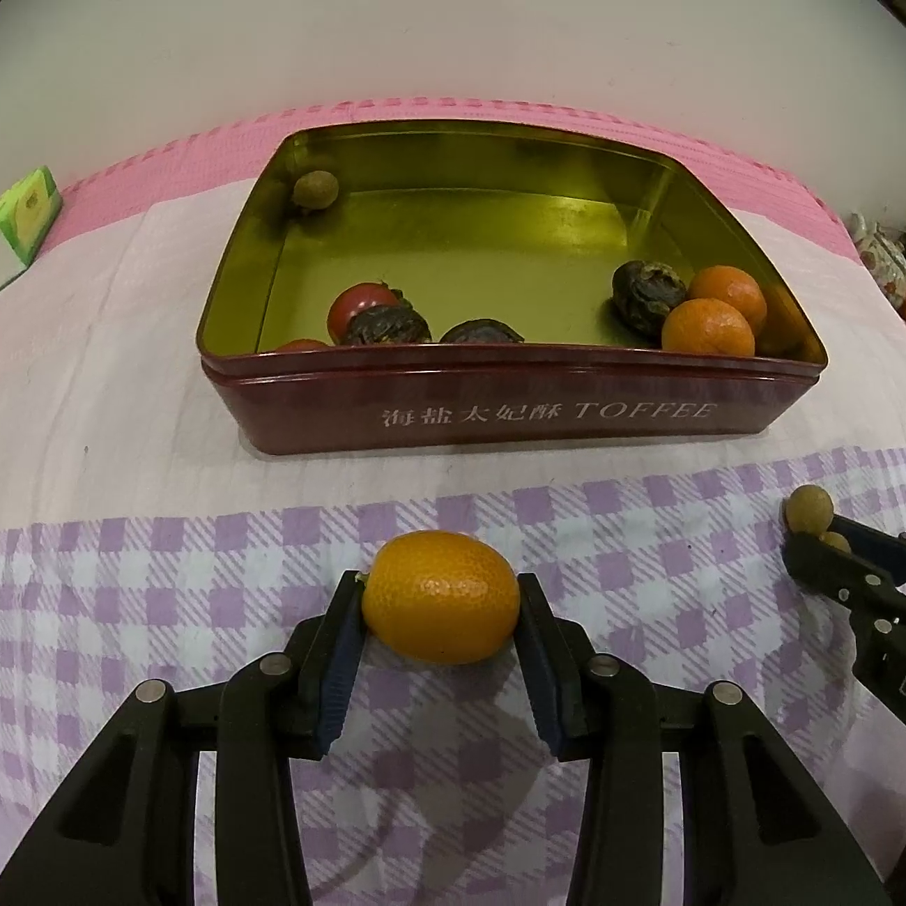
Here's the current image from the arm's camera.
If the image were displayed upside down on a monitor, which of the small orange @ [441, 600] or the longan would a viewer see further down the screen?

the longan

If the longan and the small orange @ [441, 600] were towed in a line straight toward the camera, would the longan be in front?

no

